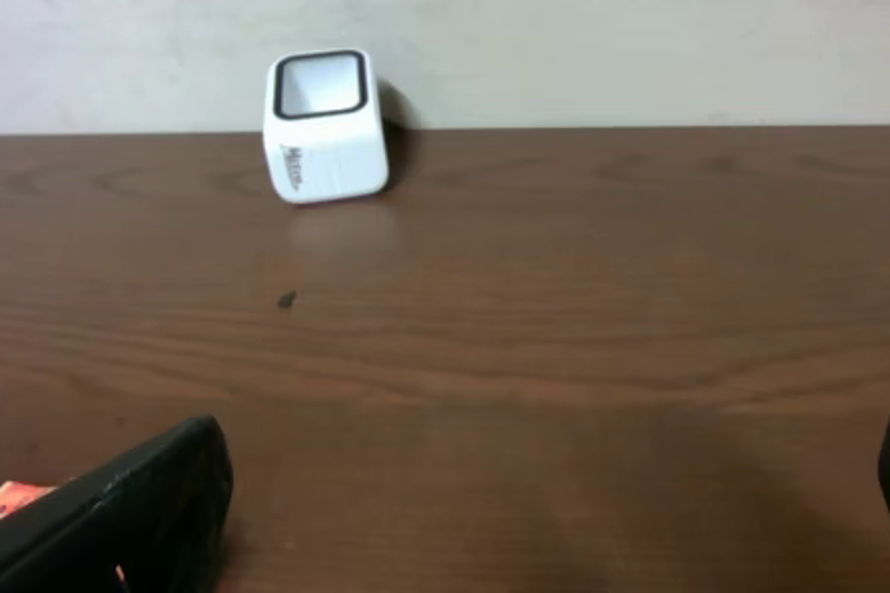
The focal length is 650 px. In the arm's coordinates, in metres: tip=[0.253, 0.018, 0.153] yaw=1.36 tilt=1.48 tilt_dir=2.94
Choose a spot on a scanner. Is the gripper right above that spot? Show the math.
Scanner: at (326, 126)
Going straight down, the gripper lands: below the image
Error right in the image: about -0.167 m
Error up in the image: about 0.383 m
Image right, in the arm's axes = (cos(yaw), sin(yaw)) = (cos(1.36), sin(1.36)) = (0.209, 0.978)
Image up, in the arm's axes = (-sin(yaw), cos(yaw)) = (-0.978, 0.209)
Move = error right * image right + error up * image up = -0.167 * (0.209, 0.978) + 0.383 * (-0.978, 0.209) = (-0.409, -0.083) m
Goal = tip + move = (0.253, 0.018) + (-0.409, -0.083) = (-0.156, -0.065) m
Length of the move = sqrt((-0.409)^2 + (-0.083)^2) = 0.417 m
Lined up (within 0.02 m)? 0.417 >= 0.02, so no
